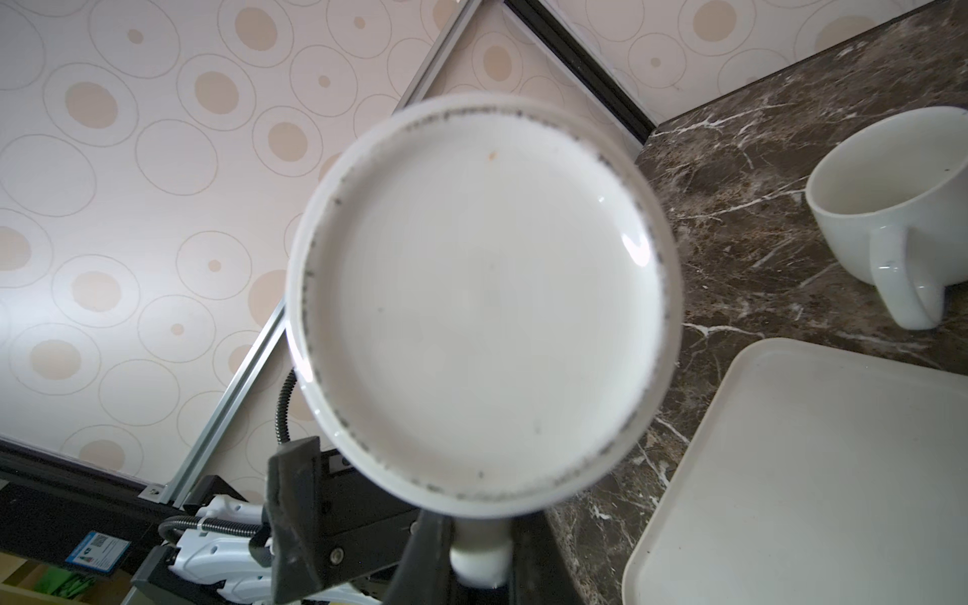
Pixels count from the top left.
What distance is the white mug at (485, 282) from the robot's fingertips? 6.2 cm from the fingertips.
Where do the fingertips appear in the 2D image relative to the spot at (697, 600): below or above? In the 2D image, the fingertips are above the spot at (697, 600).
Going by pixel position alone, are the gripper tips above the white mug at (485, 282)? No.
